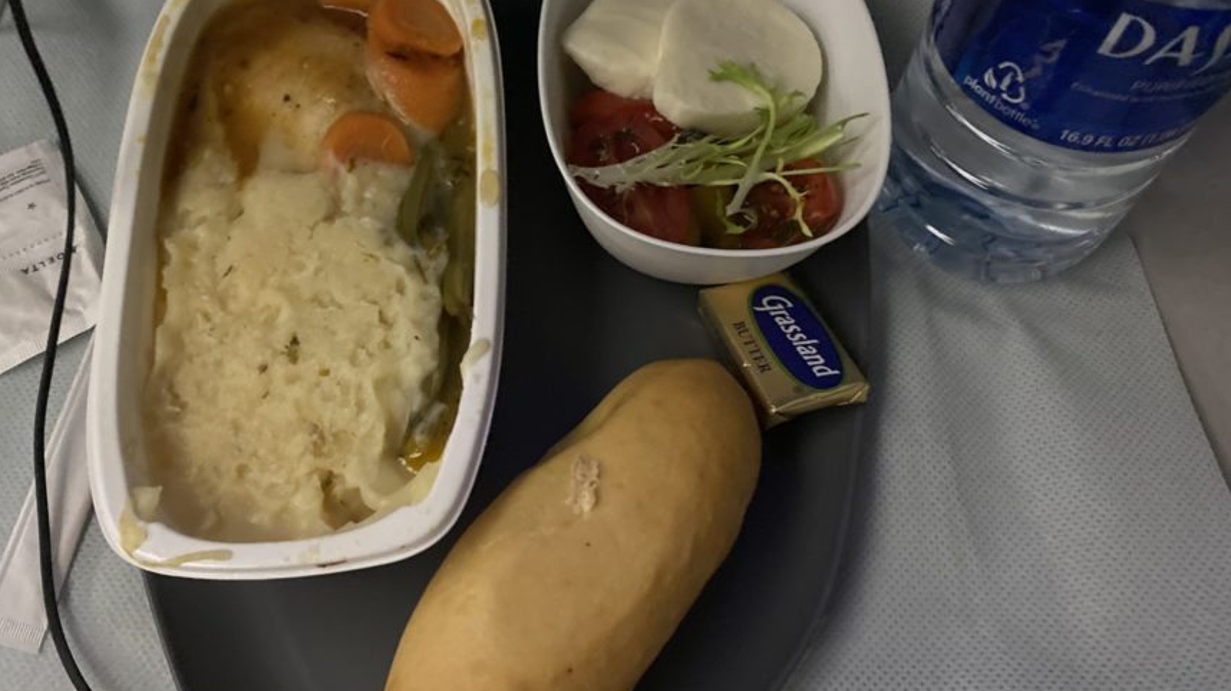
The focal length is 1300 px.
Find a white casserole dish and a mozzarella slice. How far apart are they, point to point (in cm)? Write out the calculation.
White casserole dish: at (141, 250), depth ≈ 32.4 cm
Mozzarella slice: at (732, 42), depth ≈ 34.9 cm
Offset in the image plane ≈ 16.2 cm
Depth offset = 34.9 - 32.4 = 2.5 cm
Straight-line distance = sqrt(offset in the image plane^2 + depth offset^2) = sqrt(16.2^2 + 2.5^2) = 16.4 cm
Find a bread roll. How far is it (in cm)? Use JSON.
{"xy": [567, 594], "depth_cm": 28.4}
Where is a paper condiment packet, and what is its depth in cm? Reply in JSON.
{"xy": [15, 250], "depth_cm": 36.7}
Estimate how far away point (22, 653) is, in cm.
32.3
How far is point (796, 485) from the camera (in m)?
0.320
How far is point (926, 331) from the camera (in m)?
0.349
